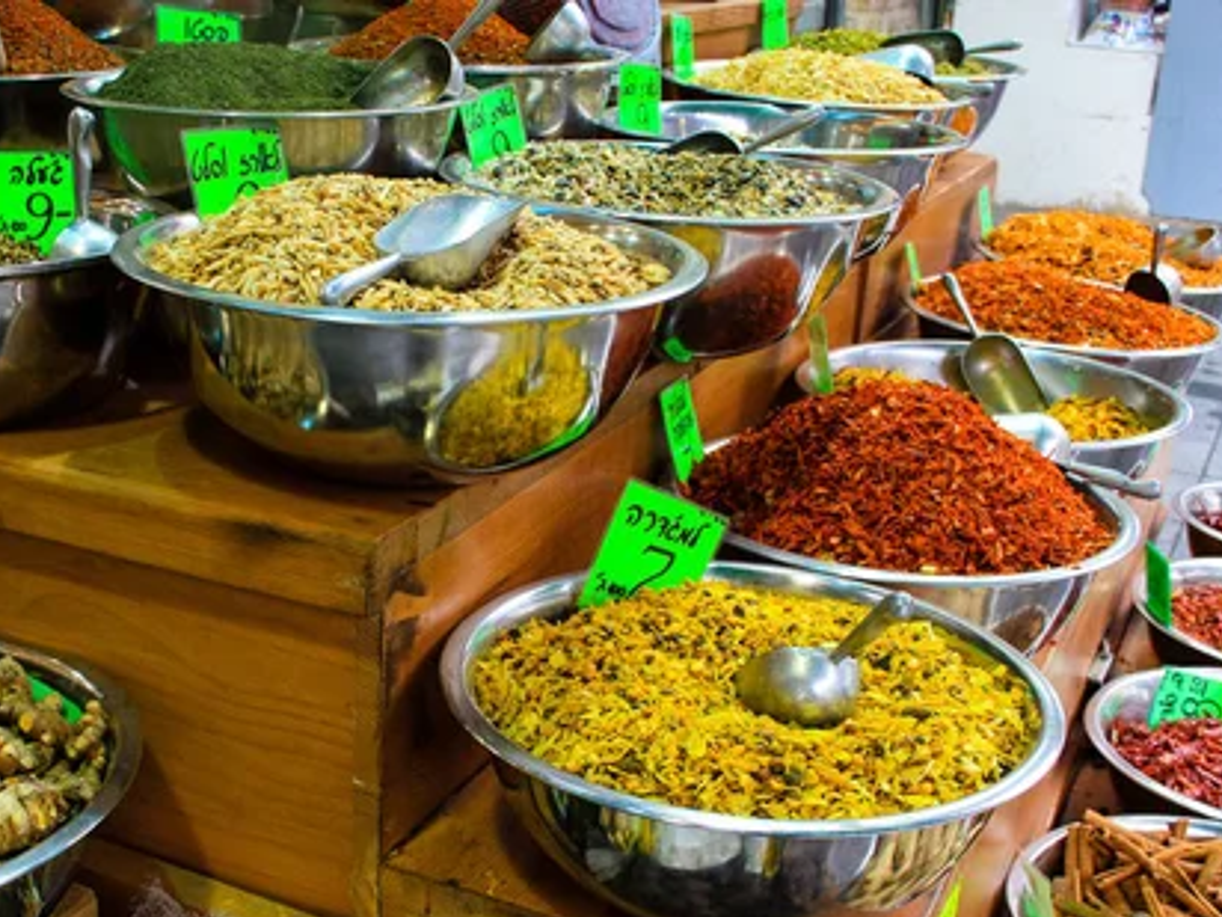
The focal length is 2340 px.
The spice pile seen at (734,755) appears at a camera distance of 150cm.
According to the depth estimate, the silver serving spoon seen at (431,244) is 159cm from the camera.
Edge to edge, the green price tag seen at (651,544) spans 8cm.
